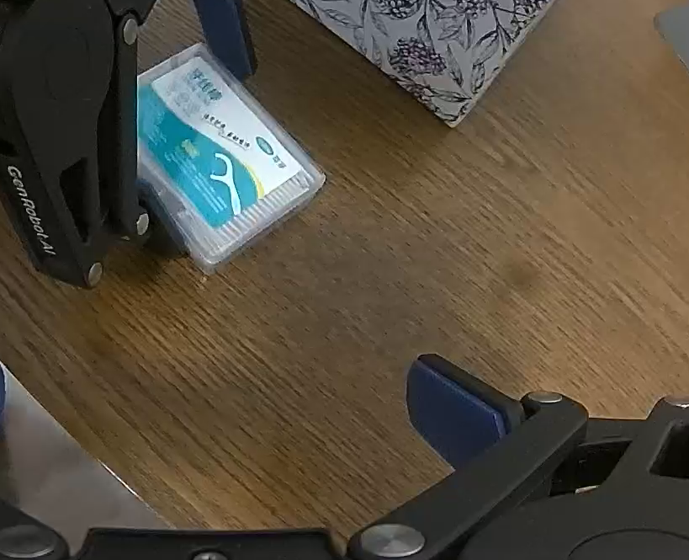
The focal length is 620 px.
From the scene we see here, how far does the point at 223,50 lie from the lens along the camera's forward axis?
23.6 centimetres

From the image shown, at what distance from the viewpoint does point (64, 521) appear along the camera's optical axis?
0.199 m

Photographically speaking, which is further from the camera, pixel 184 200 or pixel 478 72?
pixel 478 72

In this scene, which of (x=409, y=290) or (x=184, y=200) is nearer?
(x=184, y=200)

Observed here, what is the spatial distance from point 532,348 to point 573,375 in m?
0.026

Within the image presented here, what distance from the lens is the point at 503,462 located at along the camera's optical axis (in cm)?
7.8

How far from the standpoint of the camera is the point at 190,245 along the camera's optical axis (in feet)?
0.734

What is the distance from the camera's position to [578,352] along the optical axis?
0.280 meters

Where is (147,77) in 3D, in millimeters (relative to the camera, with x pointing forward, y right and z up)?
(231, -78, 81)

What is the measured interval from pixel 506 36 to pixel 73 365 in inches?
8.42

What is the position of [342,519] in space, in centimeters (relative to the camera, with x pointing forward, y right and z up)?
(22.8, 0.3, -9.2)

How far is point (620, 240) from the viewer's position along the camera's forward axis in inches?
12.12

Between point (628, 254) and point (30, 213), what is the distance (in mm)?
285

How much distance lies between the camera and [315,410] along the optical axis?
238 millimetres

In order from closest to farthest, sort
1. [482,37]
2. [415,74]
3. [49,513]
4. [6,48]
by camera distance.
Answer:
[6,48]
[49,513]
[482,37]
[415,74]

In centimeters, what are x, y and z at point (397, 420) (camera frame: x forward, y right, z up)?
(24.6, 2.3, -5.6)

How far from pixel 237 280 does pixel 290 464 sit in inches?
2.96

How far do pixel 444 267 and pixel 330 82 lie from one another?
10.3cm

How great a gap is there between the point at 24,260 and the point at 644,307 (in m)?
0.295

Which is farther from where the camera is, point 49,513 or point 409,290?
point 409,290

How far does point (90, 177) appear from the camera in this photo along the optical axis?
15.1cm

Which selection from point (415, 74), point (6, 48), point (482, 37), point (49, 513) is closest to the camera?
point (6, 48)

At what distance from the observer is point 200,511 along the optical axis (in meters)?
0.215
